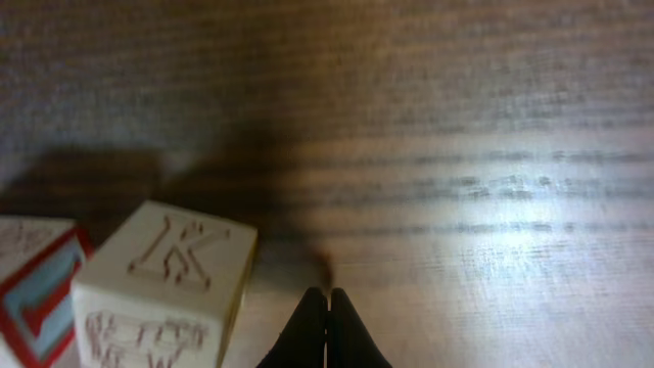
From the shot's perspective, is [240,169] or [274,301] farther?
[274,301]

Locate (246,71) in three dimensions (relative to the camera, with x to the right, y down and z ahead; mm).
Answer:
(-17, -24, 72)

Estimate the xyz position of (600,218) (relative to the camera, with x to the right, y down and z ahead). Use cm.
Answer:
(7.1, 0.9, 8.4)

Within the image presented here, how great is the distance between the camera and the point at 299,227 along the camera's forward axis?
0.295 ft

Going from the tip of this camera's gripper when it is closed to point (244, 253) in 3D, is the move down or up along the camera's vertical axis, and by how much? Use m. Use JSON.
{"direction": "up", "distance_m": 0.018}

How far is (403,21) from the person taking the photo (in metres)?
0.066

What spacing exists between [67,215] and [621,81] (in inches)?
5.49

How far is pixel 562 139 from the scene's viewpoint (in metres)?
0.075

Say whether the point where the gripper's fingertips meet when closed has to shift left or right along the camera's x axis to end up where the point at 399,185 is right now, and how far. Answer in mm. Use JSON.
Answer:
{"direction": "right", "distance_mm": 19}

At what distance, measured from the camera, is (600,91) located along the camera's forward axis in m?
0.070

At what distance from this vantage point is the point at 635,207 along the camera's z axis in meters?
0.082

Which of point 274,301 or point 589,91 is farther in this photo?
point 274,301

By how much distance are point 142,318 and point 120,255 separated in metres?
0.015

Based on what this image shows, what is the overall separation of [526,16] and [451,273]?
66 millimetres

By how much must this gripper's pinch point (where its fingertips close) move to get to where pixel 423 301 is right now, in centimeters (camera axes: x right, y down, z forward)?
(3.0, 0.1, 0.5)

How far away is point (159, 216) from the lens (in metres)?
0.084

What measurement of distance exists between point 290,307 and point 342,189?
45 millimetres

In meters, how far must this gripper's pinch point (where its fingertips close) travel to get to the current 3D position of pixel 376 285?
0.017

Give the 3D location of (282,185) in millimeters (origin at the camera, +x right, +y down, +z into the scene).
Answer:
(-11, 1, 84)

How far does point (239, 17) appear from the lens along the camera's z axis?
2.64 inches

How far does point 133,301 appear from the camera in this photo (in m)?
0.065

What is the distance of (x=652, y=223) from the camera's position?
0.084 m

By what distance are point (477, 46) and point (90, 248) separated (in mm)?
113

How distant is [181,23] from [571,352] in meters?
0.147
